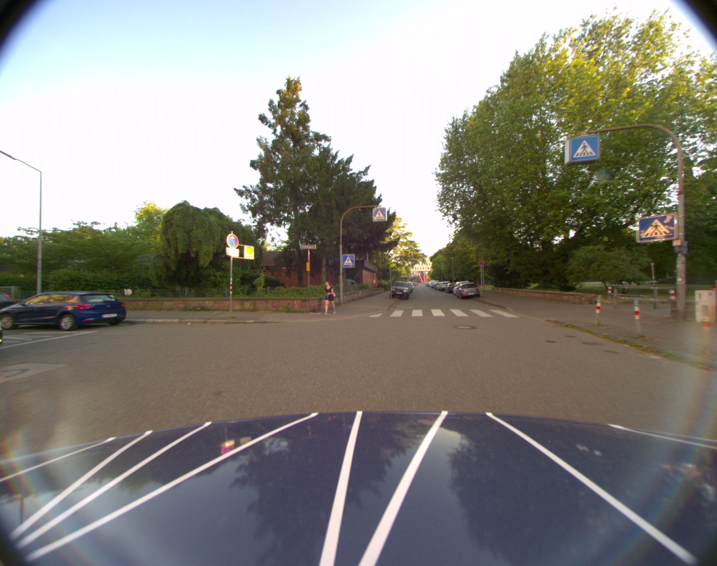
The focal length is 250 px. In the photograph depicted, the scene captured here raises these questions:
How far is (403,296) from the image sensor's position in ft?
80.5

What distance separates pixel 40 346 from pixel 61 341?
71 centimetres

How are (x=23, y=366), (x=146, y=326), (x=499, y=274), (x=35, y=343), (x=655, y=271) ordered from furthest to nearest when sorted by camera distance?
(x=499, y=274)
(x=655, y=271)
(x=146, y=326)
(x=35, y=343)
(x=23, y=366)

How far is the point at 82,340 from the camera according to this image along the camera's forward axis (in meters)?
8.09

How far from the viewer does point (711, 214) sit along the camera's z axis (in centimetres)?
1417

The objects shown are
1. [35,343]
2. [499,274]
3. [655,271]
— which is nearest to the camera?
[35,343]

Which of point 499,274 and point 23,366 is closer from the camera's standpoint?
point 23,366

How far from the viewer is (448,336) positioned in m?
7.34

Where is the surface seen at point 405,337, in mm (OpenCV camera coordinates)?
(1353, 1516, 7479)

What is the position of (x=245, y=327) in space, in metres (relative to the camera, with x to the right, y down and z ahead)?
(-4.55, 1.67, 10.00)

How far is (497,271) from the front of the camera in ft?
102

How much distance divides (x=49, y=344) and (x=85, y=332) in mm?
2079

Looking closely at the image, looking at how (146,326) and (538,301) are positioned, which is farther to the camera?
(538,301)

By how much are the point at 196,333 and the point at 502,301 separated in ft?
60.3

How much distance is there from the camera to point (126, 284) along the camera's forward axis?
18.9m

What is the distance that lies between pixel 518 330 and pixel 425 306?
9.20 metres

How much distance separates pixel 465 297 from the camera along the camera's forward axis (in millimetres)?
25927

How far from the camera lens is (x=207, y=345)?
22.8 feet

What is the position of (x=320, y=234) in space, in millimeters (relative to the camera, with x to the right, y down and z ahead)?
(-2972, -3803, 18781)

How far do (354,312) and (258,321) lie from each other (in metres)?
5.16

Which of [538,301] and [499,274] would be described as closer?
[538,301]

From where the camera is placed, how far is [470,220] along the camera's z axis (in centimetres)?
2459

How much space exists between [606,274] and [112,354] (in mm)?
20141
